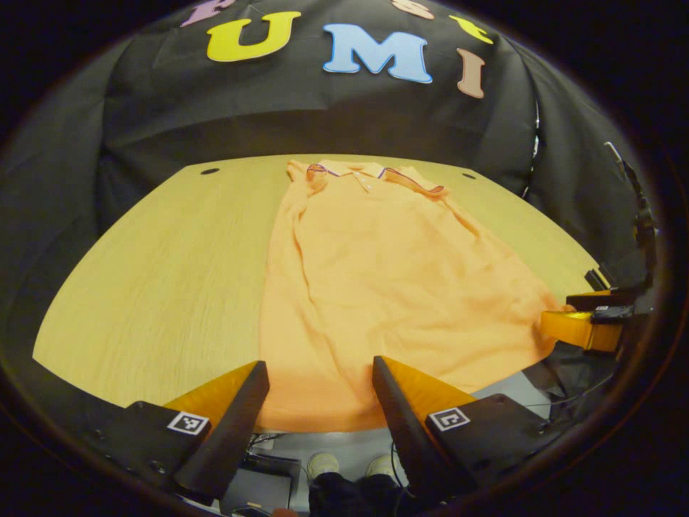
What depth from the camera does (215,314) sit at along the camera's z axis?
186 millimetres

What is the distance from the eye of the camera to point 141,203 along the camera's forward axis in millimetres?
369

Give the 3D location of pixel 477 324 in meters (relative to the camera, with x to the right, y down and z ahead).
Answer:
(0.142, 0.077, 0.204)

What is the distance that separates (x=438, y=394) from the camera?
0.090 metres

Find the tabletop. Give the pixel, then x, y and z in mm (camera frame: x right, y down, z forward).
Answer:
(161, 288), at (-205, 37, 197)

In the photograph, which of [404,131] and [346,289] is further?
[404,131]

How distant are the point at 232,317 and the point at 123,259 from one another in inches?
9.04

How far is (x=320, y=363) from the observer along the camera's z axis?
0.527 feet

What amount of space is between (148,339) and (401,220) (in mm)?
388

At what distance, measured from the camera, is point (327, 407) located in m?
0.129

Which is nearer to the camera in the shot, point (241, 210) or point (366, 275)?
point (366, 275)

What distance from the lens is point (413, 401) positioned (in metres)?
0.088

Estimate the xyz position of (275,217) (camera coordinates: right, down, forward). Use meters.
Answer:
(-0.108, -0.074, 0.344)

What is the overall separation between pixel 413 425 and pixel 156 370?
19.8 cm

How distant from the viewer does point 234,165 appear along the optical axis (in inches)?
23.77

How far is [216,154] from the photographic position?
0.659 metres

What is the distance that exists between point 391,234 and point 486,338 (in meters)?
0.206

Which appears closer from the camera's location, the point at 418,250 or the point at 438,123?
the point at 418,250
